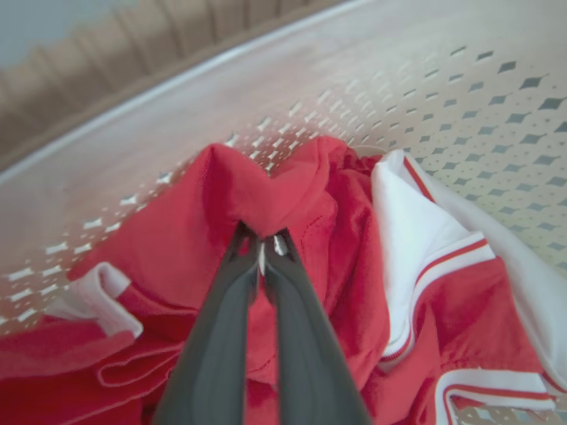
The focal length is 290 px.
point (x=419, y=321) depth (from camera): 5 inches
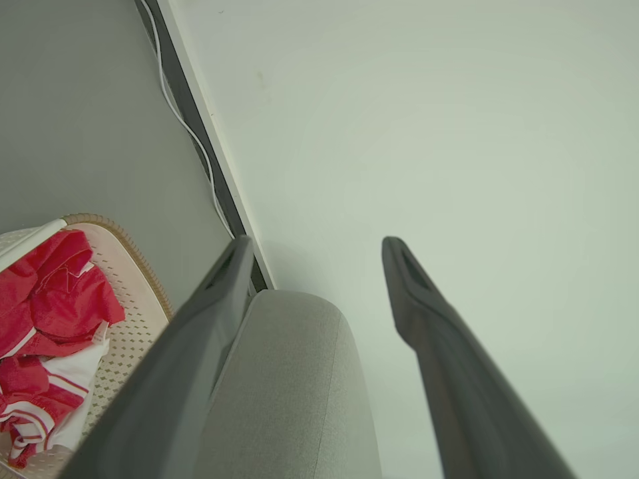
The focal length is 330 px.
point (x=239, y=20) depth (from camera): 20 inches
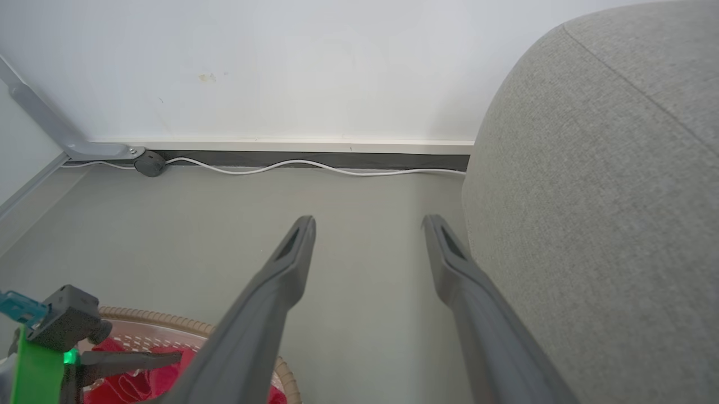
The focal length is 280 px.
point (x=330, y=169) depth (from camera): 21 inches
